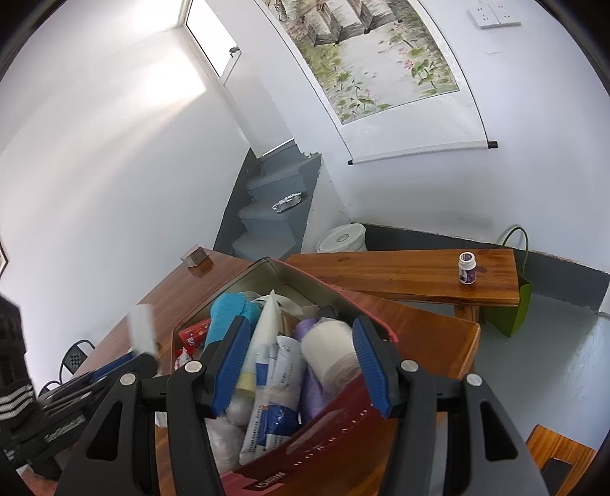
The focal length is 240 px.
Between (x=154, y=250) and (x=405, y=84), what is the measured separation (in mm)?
2067

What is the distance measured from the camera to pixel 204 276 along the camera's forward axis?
599mm

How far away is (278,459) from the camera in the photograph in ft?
0.33

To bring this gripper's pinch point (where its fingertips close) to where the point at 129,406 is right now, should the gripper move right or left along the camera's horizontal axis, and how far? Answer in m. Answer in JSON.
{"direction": "left", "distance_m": 0.056}

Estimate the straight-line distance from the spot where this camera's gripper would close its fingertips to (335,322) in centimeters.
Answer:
3.8

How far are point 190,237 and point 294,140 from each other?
3.927 feet

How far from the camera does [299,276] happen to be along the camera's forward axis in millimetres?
266

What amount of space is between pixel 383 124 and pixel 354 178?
433 mm

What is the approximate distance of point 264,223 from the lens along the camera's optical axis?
5.514 feet

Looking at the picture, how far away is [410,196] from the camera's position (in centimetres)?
105.6

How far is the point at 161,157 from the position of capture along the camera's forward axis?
5.339ft

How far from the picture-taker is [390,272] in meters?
0.75

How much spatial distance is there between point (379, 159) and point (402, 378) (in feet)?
3.86

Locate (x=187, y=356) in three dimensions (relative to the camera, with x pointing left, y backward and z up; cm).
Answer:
(11.8, -21.1, -10.0)

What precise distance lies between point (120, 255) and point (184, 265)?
1.30 metres

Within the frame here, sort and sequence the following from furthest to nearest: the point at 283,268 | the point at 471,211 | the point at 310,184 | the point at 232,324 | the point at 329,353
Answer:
the point at 310,184
the point at 471,211
the point at 283,268
the point at 329,353
the point at 232,324

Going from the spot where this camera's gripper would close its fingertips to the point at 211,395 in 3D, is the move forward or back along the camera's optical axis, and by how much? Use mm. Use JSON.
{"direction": "back", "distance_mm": 63}

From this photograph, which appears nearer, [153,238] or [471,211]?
[471,211]

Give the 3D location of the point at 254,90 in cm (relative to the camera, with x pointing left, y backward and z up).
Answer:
(36.7, -148.3, 135.8)

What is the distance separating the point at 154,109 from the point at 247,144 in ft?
3.28

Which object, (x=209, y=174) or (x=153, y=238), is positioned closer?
(x=153, y=238)

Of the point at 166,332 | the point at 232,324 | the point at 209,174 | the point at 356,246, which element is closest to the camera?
the point at 232,324

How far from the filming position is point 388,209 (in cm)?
123.8

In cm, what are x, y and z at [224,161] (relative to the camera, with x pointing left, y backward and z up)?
(70.1, -195.5, 92.2)

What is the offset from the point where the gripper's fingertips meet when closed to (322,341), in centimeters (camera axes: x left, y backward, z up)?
(-1.3, -1.6, -1.6)

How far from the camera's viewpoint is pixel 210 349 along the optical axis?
89mm

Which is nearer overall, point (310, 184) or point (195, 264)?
point (195, 264)
